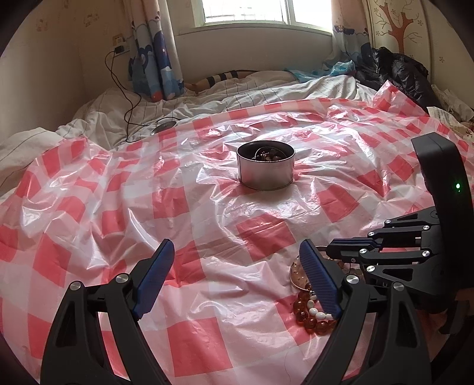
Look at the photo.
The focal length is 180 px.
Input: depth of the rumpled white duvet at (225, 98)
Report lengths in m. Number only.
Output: 0.732
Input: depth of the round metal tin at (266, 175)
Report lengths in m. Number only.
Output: 0.273
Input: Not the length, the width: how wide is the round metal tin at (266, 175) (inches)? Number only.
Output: 3.6
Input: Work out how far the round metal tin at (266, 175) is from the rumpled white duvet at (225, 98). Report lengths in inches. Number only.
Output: 24.1
